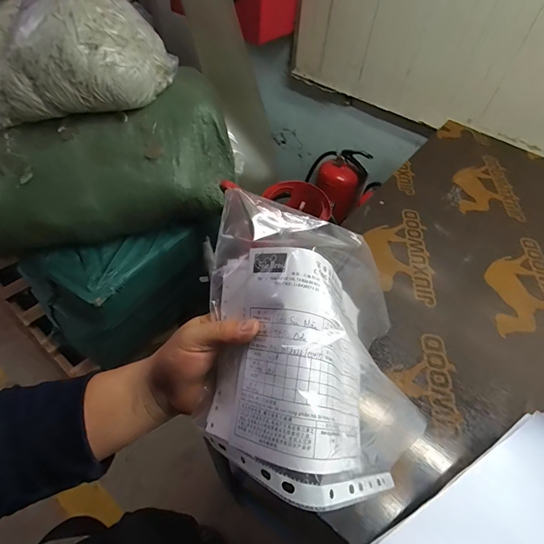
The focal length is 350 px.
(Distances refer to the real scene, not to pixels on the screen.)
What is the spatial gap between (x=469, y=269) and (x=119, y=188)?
0.874 meters

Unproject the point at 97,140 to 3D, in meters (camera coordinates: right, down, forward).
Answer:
(-0.453, -0.342, 0.914)

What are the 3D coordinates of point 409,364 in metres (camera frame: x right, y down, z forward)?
(0.200, 0.135, 0.510)

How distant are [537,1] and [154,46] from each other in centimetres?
90.1

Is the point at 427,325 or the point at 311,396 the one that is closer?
the point at 311,396

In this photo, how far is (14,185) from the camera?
86.8 centimetres

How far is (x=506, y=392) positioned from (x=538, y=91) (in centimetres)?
79.1

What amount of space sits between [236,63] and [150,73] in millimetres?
426

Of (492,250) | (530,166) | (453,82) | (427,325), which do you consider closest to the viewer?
(427,325)

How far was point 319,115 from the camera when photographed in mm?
1317

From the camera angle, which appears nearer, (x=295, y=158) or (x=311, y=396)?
(x=311, y=396)

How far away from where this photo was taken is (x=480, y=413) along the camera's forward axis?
1.536 feet

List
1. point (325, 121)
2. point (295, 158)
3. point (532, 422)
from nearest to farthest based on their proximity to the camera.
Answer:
point (532, 422) → point (325, 121) → point (295, 158)

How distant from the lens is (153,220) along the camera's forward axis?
1.046m

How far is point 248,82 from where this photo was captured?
127.0 centimetres

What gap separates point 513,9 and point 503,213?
491 mm

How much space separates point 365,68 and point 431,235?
2.288ft

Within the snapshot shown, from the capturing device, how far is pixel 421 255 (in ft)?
2.126

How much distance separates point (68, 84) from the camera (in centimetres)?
83.1

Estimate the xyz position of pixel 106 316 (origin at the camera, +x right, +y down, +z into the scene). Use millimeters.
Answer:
(-543, 146, 1151)

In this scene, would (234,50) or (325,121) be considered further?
(325,121)

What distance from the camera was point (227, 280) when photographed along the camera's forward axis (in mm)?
303

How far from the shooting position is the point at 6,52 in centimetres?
78.7
